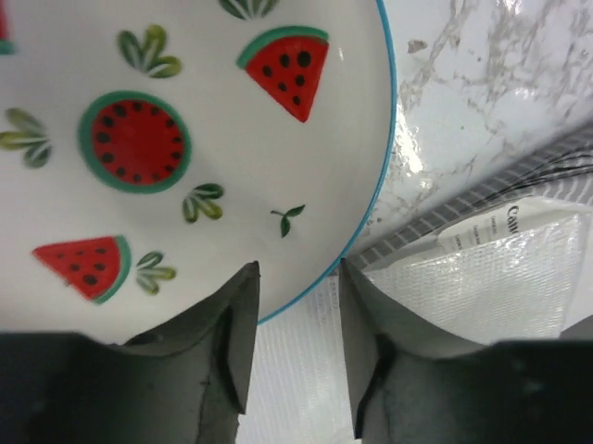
[request] Find the true width of the watermelon plate at <134, 142>.
[reply] about 0.042m
[request] If I'm looking through this camera, how far away is the white plate at <72, 64>?
[reply] about 0.132m
[request] How far is the watermelon plate at <134, 142> from where the picture was taken?
[reply] about 0.145m
